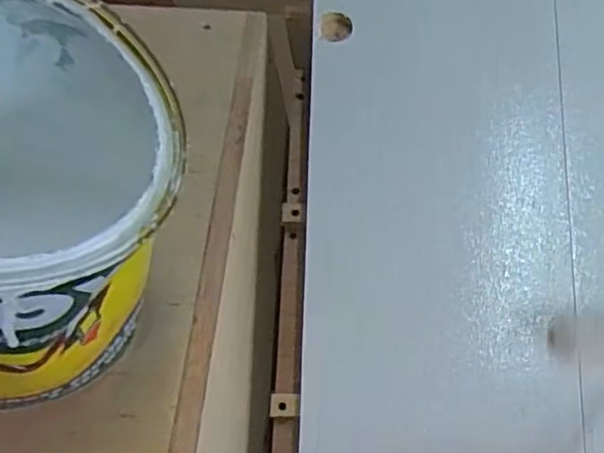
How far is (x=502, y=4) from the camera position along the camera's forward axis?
633 millimetres

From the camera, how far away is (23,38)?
1.229 feet

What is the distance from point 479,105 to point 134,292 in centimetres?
36.8

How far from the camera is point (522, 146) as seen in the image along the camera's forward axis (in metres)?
0.559

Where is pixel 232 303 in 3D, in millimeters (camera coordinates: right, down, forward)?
(-51, 64, 499)

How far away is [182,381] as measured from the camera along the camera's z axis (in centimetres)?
43.8

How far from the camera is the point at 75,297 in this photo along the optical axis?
0.951ft

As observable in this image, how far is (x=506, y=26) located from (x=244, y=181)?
12.37 inches

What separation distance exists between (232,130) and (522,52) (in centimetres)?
29.8

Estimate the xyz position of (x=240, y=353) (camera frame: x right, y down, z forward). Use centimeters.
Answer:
(-4.8, 11.0, 52.2)

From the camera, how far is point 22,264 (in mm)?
270

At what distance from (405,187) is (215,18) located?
0.870 ft

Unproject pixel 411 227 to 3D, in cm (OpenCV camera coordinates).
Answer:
(10.3, 0.1, 54.4)

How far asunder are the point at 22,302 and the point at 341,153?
0.354m

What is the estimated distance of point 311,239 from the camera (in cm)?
55.4

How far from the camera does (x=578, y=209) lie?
52.5cm

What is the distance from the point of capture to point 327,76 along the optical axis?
2.014 feet
